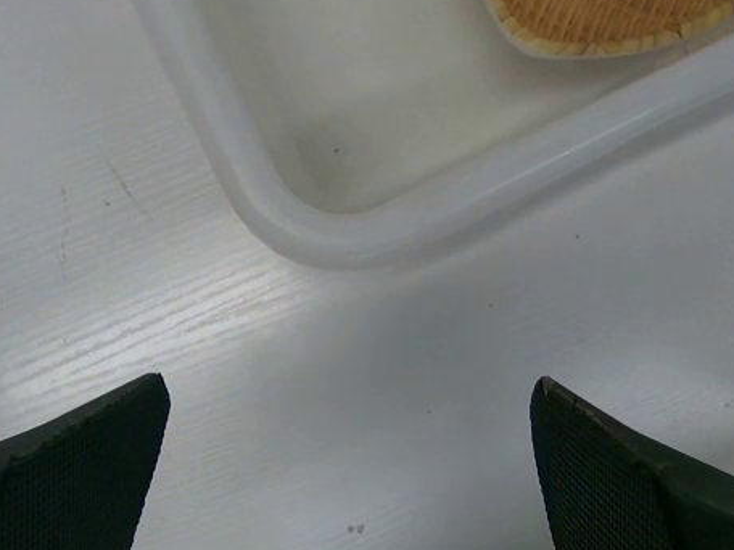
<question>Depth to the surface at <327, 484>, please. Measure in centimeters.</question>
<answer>About 32.6cm.</answer>
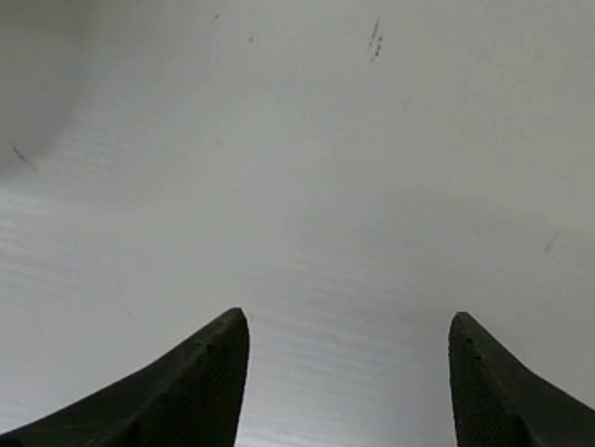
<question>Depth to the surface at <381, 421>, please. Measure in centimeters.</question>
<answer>About 32.8cm.</answer>
